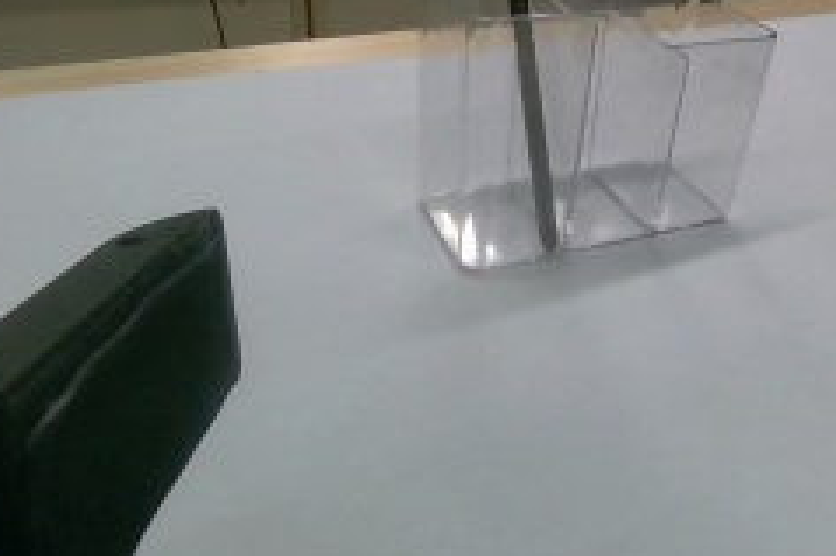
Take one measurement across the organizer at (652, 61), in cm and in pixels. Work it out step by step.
True size ≈ 13.0 cm
Edge pixels: (421, 113), (753, 113)
Size in the image = 753 − 421 = 332 px
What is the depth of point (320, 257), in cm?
28.7
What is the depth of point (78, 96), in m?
0.385
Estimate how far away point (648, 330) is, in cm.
26.7
